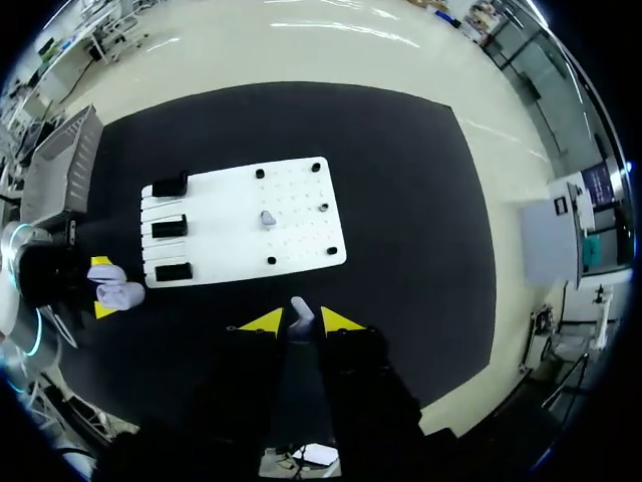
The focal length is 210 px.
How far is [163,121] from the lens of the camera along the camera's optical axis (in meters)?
0.283

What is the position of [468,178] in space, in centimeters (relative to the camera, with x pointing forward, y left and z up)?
(34.3, -33.7, 11.9)

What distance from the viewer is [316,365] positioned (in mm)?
261

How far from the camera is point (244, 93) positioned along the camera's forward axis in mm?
309

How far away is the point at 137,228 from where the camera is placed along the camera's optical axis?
0.252 m

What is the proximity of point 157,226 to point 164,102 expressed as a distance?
27.4 centimetres

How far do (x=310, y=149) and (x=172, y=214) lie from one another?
228 millimetres

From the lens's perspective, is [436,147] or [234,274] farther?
[436,147]

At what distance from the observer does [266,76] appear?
0.324m

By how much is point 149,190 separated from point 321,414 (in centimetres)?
44.5

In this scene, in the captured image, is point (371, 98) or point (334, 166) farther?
point (371, 98)

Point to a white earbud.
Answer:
[301, 310]

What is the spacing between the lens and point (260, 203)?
28.0 cm

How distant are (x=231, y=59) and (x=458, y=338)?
2.431ft

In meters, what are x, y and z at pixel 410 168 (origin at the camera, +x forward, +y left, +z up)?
(0.324, -0.175, 0.114)

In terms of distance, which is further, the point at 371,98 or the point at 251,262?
the point at 371,98

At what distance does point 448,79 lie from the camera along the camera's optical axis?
1.409 ft

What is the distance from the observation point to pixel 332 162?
0.306 meters
